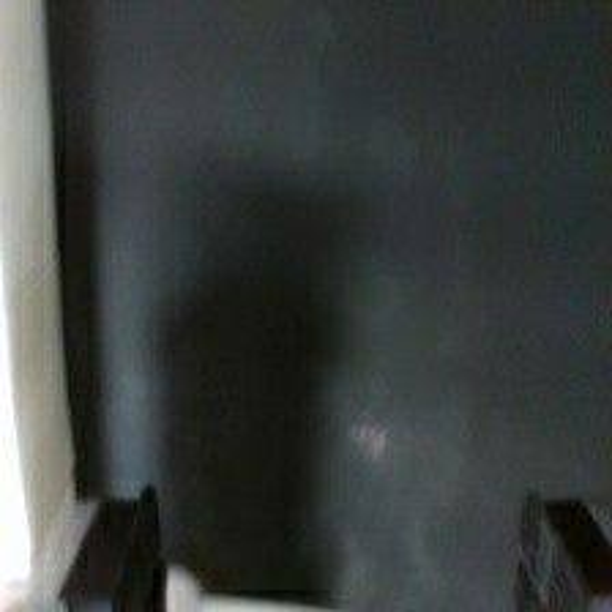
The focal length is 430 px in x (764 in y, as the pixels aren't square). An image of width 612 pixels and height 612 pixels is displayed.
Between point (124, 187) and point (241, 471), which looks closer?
point (124, 187)

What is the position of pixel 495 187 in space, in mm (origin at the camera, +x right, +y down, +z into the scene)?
(66, -23, 154)

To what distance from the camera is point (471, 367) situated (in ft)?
0.555

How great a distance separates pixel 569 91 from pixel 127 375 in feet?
0.561

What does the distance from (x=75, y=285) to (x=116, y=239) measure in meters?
0.020

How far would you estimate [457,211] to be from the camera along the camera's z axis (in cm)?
15.6

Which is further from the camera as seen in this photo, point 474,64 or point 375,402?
point 375,402

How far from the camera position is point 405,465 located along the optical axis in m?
0.179

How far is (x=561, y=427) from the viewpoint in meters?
0.175

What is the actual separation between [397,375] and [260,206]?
0.065 metres

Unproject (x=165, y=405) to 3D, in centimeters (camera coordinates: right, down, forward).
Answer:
(-5.8, 2.3, 17.3)

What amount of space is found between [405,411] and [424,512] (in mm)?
30

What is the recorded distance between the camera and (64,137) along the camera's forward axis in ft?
0.491

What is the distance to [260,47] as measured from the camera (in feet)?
0.471

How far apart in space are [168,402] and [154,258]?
34mm

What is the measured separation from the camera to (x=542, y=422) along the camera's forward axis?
0.175 m

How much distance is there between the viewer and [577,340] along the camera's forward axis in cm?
16.7

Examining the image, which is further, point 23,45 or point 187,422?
point 187,422

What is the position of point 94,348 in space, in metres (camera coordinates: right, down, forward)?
(-0.083, 0.010, 0.167)

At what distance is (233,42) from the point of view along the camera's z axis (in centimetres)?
14.3

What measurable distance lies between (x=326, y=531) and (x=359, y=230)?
0.077 meters
